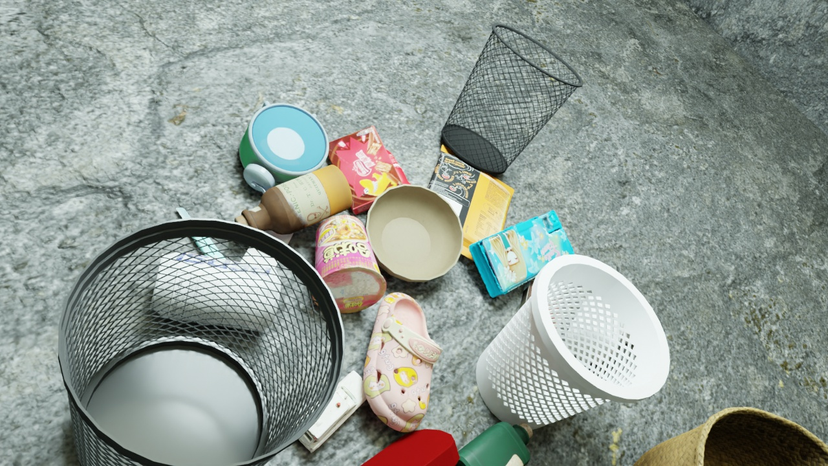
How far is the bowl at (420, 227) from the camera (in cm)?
89.5
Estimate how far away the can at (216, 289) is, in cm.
70.3
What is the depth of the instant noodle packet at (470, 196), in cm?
102.4
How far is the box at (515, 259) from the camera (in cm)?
99.3
